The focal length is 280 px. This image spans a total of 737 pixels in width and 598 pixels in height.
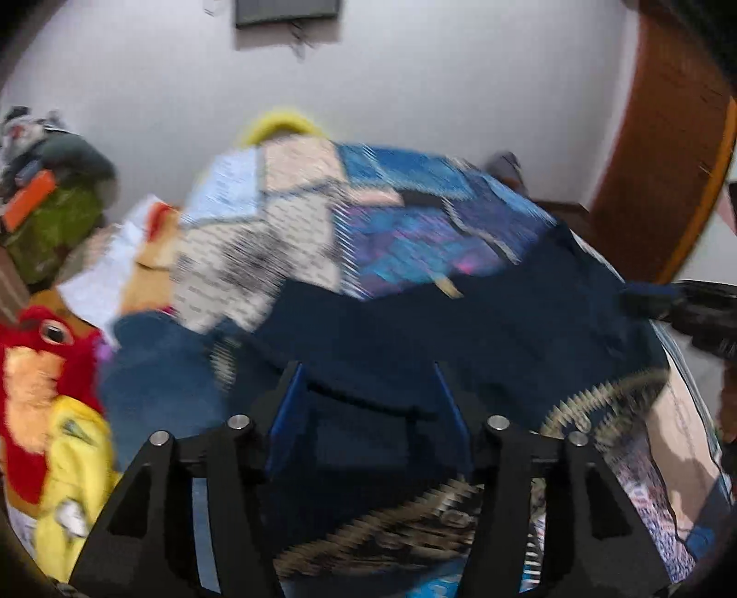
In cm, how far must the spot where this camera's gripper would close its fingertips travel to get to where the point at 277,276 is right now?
24.3

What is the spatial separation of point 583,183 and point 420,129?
1381mm

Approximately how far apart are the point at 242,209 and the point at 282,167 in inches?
4.07

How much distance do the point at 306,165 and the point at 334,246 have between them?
0.511ft

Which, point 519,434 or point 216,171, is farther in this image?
point 216,171

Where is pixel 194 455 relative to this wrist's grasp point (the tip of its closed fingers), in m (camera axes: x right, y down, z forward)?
(-0.049, 0.010, -0.072)

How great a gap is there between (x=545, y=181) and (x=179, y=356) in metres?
1.970

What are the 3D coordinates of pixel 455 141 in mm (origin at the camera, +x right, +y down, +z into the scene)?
(425, -761, 1196)

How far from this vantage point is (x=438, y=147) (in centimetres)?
121.0

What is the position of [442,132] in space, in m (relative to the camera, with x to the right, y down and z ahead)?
(0.349, -0.781, 1.149)

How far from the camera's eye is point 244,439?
6.5 centimetres

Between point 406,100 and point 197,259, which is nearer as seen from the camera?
point 197,259

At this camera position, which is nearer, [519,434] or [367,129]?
[519,434]

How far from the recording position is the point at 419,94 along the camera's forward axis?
3.255 ft

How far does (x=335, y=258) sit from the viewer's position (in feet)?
1.149

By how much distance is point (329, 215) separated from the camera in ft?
1.200

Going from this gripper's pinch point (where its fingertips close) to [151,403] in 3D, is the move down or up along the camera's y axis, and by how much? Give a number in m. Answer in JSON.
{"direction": "down", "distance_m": 0.054}

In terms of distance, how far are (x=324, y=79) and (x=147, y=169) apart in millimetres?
872

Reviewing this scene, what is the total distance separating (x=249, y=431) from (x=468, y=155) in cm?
152.1

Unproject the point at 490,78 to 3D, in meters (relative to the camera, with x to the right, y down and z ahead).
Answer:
(0.573, -1.029, 0.946)

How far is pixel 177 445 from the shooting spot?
0.061m

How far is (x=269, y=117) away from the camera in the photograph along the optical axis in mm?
935

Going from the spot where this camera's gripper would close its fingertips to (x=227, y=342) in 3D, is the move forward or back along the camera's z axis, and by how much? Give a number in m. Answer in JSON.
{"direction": "forward", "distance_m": 0.080}

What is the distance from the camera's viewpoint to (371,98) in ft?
3.203

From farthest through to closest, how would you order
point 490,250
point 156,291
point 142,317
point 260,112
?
point 260,112 > point 490,250 > point 156,291 > point 142,317

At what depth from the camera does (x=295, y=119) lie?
0.971 m

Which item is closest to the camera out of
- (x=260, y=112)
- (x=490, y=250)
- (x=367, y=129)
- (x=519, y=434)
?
(x=519, y=434)
